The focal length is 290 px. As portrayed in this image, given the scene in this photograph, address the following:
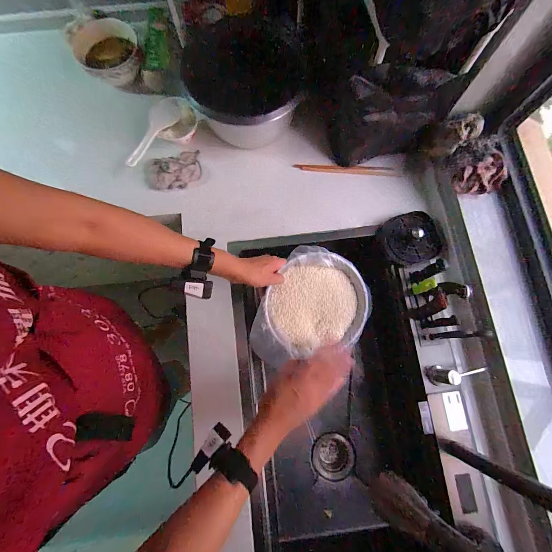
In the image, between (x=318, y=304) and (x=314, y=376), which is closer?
(x=314, y=376)

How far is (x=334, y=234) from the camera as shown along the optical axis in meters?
0.678

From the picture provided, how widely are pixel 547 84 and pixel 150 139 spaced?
2.494 feet

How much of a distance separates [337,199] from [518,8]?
0.396 meters

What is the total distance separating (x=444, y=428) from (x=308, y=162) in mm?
645

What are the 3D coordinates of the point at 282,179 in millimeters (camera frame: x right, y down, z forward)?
(15, -235, 711)

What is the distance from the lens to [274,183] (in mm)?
710

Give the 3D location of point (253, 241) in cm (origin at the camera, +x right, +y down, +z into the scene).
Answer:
(-5.1, -7.9, 67.8)

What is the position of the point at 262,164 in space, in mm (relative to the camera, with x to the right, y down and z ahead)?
(-33, -270, 709)

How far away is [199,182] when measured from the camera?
0.691 m

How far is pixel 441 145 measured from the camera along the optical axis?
0.615 metres

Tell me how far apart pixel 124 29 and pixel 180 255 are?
65.1 cm

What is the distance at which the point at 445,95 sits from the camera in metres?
0.546

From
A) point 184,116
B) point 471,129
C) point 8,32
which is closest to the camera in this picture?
point 471,129

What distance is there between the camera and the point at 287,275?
0.617 meters

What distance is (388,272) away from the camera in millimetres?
695

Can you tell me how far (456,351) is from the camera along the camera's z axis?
593 millimetres

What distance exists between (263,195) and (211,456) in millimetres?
540

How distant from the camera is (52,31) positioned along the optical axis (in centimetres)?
75.2

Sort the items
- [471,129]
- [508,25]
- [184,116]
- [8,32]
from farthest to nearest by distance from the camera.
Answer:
[8,32]
[184,116]
[471,129]
[508,25]

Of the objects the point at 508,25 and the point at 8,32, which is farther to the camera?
the point at 8,32

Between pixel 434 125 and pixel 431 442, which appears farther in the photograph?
pixel 431 442

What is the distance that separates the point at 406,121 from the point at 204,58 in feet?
1.625
